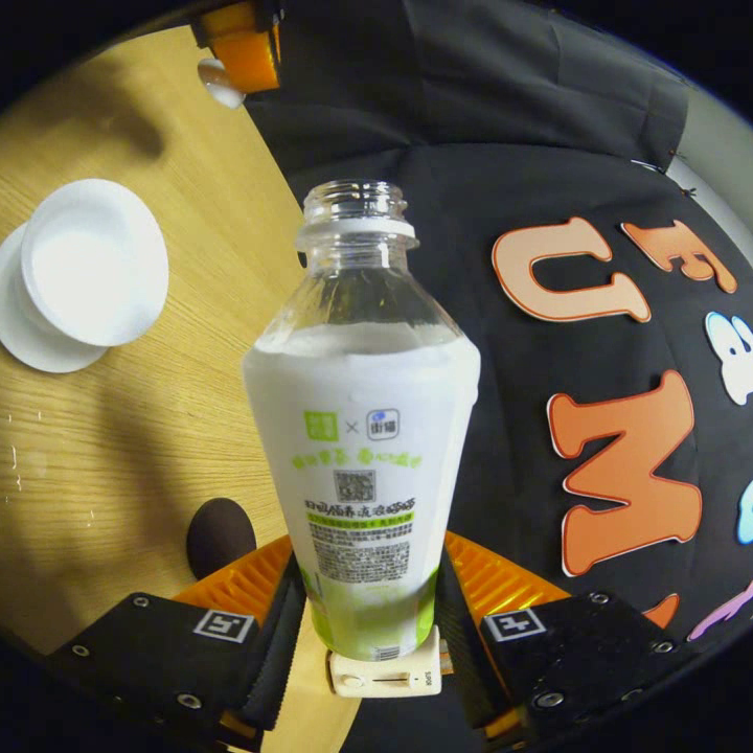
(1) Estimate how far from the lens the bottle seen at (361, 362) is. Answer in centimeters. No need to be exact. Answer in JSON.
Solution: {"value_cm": 6}
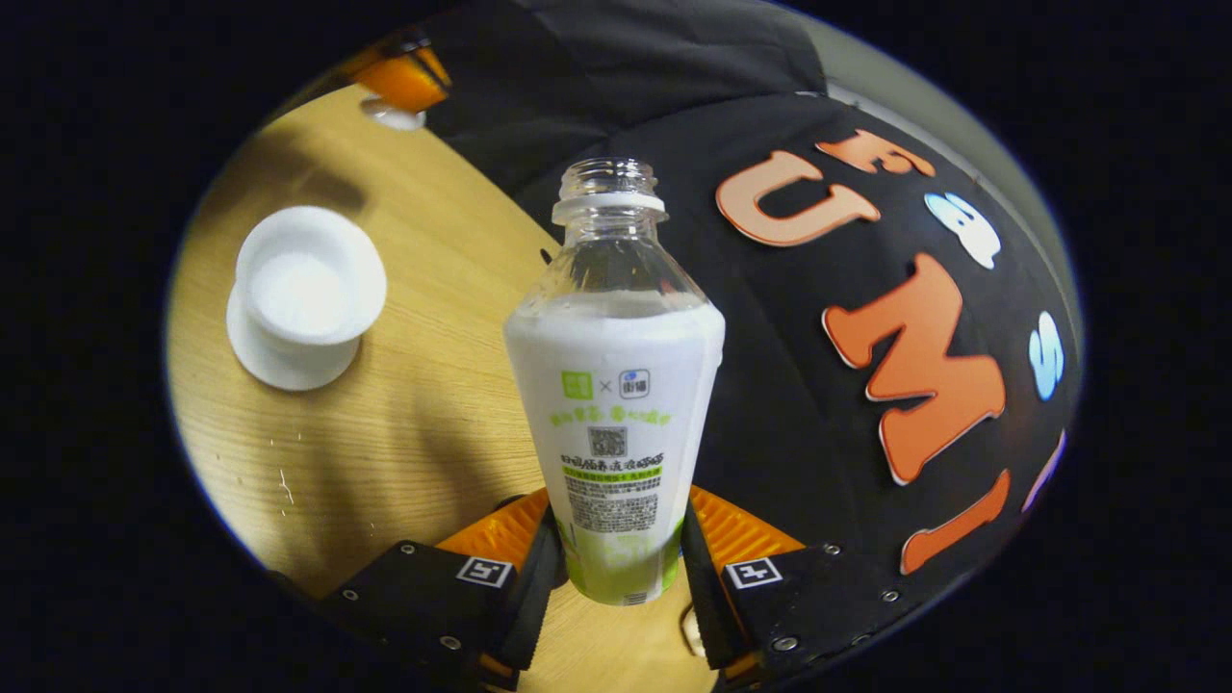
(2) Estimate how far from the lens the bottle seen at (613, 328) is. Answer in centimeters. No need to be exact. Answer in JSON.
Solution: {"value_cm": 7}
